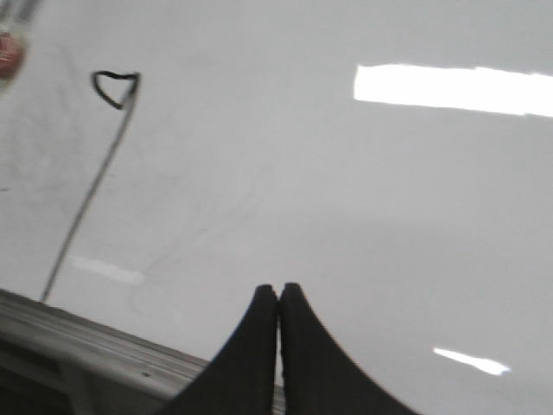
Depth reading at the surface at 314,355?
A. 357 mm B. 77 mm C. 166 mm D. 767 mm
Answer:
B. 77 mm
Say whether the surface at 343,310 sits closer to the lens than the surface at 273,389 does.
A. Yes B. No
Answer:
B. No
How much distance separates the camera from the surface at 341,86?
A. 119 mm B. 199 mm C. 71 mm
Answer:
B. 199 mm
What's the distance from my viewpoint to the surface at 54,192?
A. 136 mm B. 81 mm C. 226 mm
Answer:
C. 226 mm
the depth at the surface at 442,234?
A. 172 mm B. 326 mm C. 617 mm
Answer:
A. 172 mm
